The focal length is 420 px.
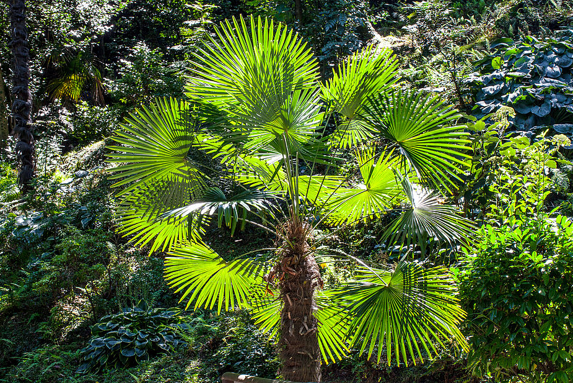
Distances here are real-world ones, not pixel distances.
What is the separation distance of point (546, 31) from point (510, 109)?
200 inches

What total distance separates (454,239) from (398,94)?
3.69ft

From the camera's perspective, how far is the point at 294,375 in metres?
3.30

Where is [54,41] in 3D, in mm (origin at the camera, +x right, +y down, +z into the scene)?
(-5714, -3689, 10335)

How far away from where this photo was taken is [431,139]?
294 cm

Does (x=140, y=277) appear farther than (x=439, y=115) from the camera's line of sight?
Yes

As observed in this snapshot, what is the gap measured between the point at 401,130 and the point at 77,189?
6.96m

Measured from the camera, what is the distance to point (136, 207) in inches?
116

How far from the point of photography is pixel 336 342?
3.61m

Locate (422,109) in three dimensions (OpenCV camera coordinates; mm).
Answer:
(969, -581, 2982)

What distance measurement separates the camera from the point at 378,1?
13028mm

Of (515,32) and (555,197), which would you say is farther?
(515,32)

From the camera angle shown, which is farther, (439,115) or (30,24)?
(30,24)

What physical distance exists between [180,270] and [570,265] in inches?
108

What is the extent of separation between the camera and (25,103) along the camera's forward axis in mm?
8042

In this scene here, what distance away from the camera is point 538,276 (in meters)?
2.68

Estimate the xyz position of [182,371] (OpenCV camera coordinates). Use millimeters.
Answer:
(-1200, 2071, 4895)

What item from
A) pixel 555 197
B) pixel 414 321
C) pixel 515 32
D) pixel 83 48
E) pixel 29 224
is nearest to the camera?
pixel 414 321

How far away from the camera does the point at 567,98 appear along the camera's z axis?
6.25 m

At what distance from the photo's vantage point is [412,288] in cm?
299

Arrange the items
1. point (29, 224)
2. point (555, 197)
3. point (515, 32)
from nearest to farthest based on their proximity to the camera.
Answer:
point (555, 197)
point (29, 224)
point (515, 32)

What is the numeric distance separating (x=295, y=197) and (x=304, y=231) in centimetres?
28

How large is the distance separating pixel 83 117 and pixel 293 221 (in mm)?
8656
